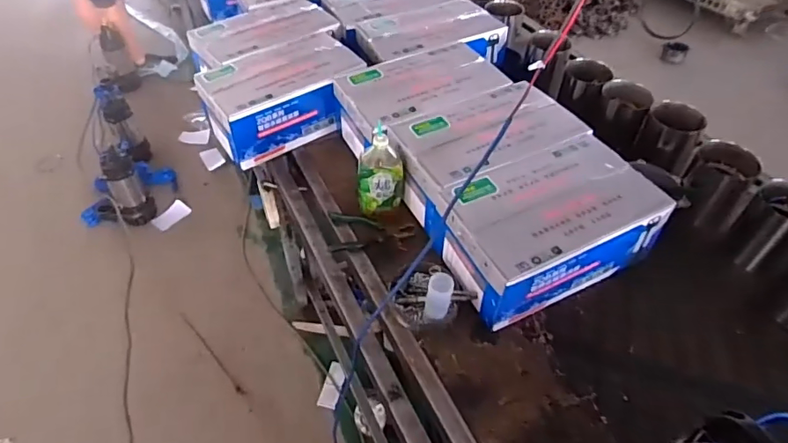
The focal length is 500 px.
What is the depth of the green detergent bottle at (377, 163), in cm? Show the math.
Edges: (379, 122), (382, 211)
True span ≈ 20.1 cm
Span in pixels = √((382 − 379)² + (211 − 122)²) = 89 px
Distance from the camera = focal length × true span / span in pixels = 500 × 20.1 / 89 = 112.9 cm
